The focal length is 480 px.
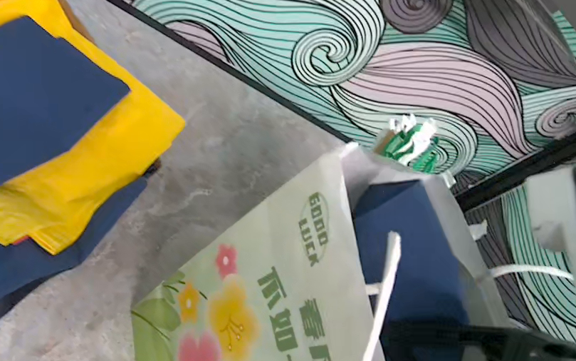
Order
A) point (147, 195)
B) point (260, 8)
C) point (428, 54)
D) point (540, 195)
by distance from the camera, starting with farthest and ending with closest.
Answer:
point (428, 54)
point (260, 8)
point (147, 195)
point (540, 195)

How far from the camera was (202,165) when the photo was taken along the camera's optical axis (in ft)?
1.85

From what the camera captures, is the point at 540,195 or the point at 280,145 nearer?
the point at 540,195

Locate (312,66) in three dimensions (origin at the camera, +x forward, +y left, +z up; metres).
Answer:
(0.750, -0.035, 0.166)

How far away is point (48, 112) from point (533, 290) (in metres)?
0.85

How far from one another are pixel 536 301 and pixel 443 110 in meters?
0.36

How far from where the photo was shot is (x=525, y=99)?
0.84 metres

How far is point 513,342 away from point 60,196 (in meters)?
0.34

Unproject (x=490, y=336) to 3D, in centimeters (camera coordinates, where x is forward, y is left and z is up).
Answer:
(21.8, -8.9, -6.4)

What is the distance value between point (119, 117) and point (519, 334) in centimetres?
36.5

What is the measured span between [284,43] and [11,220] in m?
0.49

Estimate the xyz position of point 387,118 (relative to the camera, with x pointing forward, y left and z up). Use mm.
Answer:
(857, -174, 102)

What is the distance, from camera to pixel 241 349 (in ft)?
0.99

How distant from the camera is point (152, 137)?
44.0 centimetres

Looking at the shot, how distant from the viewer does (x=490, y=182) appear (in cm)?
100.7

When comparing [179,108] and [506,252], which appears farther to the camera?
[506,252]

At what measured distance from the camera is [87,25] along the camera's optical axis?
53.6cm

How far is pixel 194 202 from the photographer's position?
52.9 centimetres

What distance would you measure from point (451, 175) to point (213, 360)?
0.79m

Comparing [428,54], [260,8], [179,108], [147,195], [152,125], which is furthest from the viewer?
[428,54]

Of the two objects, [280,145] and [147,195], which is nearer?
[147,195]

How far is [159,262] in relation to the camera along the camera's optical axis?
463mm

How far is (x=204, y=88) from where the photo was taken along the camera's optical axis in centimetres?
62.9
